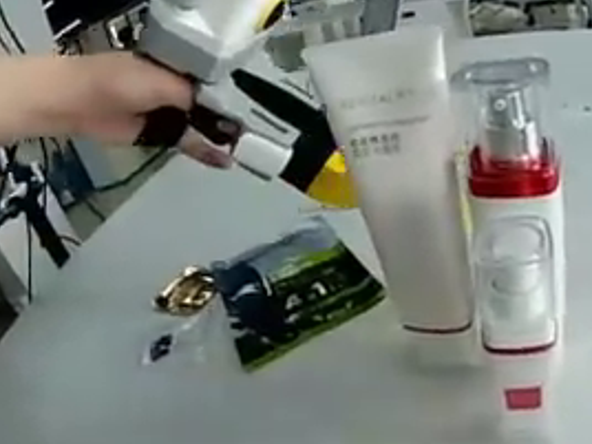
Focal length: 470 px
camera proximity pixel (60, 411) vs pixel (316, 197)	Pixel (316, 197).
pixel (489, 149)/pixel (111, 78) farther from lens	Pixel (111, 78).
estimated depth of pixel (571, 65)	658 mm.
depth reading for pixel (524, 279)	139 mm.
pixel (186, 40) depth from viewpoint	229 mm.
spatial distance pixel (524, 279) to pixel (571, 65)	705 mm.
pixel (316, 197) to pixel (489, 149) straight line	120 mm.
